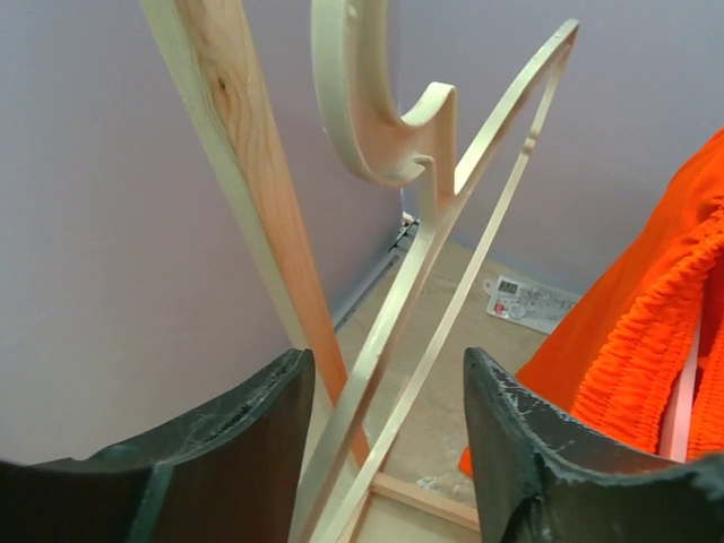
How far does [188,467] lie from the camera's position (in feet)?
0.215

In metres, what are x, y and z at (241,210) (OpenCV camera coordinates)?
(-0.041, -0.021, 0.173)

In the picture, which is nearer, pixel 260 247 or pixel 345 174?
pixel 260 247

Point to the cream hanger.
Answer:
[424, 225]

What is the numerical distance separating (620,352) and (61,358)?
41.0 cm

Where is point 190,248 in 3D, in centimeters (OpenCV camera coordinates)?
(-15.7, -2.1, 46.9)

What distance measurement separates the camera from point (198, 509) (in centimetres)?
6.8

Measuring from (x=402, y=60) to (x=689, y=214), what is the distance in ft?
1.456

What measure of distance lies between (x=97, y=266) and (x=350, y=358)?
0.340m

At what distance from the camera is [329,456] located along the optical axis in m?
0.137

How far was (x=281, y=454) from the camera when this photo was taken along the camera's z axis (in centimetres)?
10.8

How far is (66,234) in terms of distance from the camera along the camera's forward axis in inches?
14.56

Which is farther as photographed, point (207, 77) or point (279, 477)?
point (207, 77)

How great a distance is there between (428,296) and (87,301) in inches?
16.92

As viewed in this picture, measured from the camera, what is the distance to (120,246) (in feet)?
1.342

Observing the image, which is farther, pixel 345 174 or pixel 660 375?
pixel 345 174

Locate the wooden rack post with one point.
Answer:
[255, 194]

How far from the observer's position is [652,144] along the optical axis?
18.37 inches

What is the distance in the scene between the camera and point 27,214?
344 millimetres
